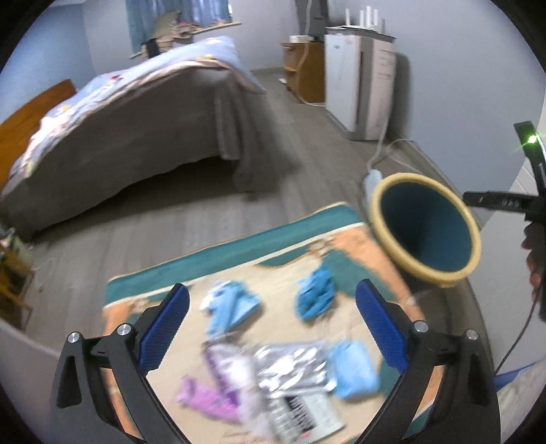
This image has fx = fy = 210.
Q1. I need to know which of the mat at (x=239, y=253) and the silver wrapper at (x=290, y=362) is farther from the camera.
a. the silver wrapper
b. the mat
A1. b

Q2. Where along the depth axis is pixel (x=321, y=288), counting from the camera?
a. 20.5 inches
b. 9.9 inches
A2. b

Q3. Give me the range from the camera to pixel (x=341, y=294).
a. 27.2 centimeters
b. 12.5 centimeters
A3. a

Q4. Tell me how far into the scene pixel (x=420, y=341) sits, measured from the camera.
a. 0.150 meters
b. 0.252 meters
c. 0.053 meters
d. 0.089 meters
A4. c

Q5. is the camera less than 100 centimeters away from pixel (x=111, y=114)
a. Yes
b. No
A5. a

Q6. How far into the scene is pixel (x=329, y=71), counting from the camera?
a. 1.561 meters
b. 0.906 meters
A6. b

